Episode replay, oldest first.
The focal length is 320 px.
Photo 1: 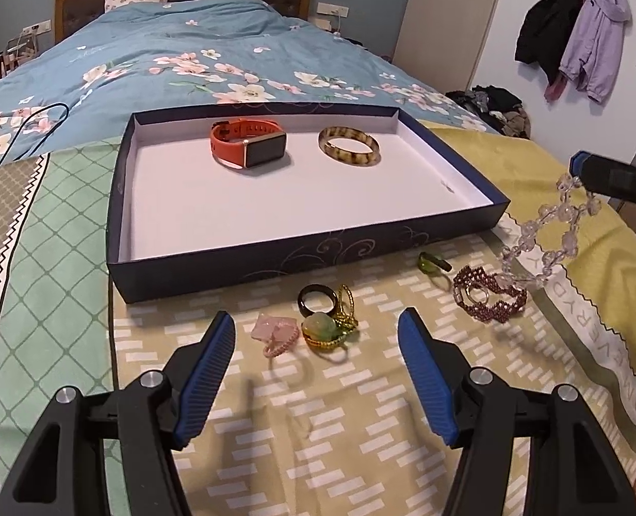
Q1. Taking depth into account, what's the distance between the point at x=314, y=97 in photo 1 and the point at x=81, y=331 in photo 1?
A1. 63.4 centimeters

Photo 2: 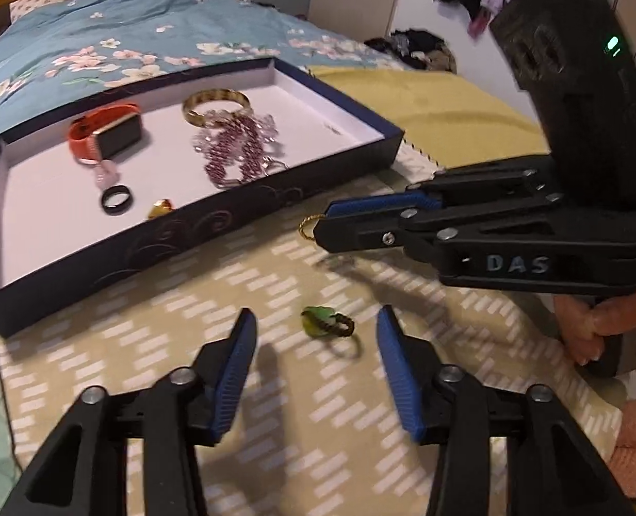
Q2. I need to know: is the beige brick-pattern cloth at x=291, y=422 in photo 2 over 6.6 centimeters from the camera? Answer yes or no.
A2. Yes

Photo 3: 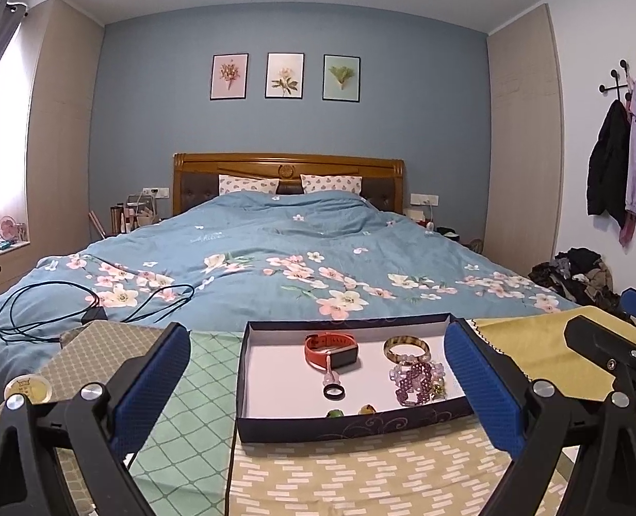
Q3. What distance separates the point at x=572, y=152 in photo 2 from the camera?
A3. 8.9 centimeters

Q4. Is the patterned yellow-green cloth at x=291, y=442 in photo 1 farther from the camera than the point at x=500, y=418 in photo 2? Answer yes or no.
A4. Yes

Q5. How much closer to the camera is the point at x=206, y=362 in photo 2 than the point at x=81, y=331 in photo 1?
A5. 4.3 centimeters

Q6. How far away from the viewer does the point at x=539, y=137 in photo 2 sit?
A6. 37.8 centimeters

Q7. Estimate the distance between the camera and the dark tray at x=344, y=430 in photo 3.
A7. 25.1 centimeters

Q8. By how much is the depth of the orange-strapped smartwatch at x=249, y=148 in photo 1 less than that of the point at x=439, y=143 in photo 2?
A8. 5.2 centimeters

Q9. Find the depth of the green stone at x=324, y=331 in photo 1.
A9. 15.5 centimeters

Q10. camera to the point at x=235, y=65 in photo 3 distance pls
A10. 216.1 centimeters

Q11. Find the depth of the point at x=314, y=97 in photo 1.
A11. 62.0 centimeters

